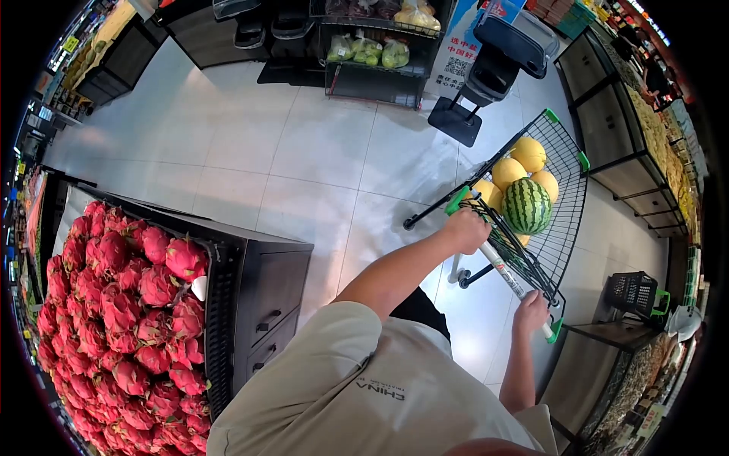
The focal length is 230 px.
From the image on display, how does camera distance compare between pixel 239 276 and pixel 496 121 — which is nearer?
pixel 239 276

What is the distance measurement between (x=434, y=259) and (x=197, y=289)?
496 mm

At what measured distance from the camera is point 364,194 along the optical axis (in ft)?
4.337

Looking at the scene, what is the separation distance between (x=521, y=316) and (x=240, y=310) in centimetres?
72.6

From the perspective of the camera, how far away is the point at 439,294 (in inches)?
49.03

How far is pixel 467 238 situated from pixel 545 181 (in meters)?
0.701

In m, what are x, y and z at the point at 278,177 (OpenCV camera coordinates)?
(-0.507, -0.326, 1.314)

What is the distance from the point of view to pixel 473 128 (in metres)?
1.287

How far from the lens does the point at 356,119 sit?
1.323 meters

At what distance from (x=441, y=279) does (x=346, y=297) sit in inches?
42.60

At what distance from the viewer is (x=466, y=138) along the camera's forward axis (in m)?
1.313

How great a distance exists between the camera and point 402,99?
4.264 feet

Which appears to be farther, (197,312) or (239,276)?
(239,276)

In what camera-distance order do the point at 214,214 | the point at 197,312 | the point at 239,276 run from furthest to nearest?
the point at 214,214 > the point at 239,276 > the point at 197,312

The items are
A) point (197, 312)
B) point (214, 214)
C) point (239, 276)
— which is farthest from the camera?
point (214, 214)

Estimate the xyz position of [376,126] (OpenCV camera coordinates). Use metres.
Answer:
(0.087, -0.648, 1.333)

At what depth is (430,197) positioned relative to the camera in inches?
51.50

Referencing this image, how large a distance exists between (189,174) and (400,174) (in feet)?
4.877

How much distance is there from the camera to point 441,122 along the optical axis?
4.453 feet

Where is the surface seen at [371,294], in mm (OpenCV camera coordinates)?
(13, 87, 317)

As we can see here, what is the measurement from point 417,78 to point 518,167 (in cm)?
93.7

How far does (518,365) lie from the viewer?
1.175ft
